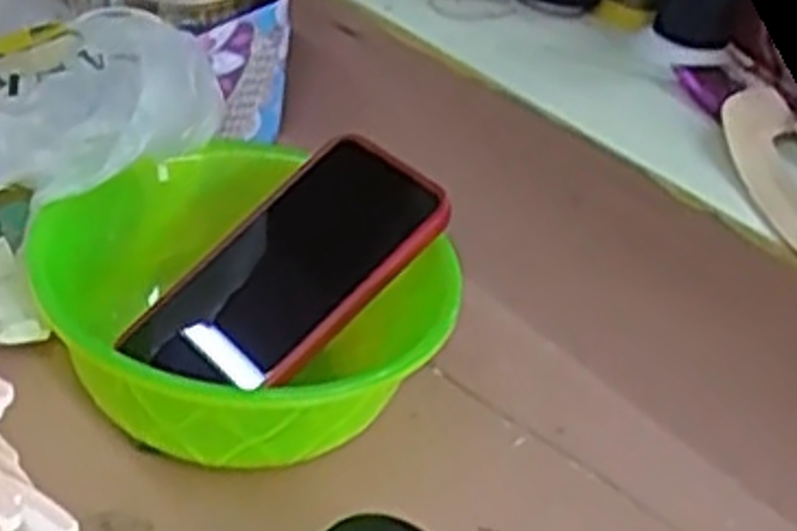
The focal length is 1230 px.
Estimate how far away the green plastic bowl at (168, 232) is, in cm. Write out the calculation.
Edges: (28, 283), (462, 283)
True size ≈ 20.3 cm
Apparent size = 462 − 28 = 434 px
Depth = focal length × true size / apparent size = 1230 × 20.3 / 434 = 57.5 cm
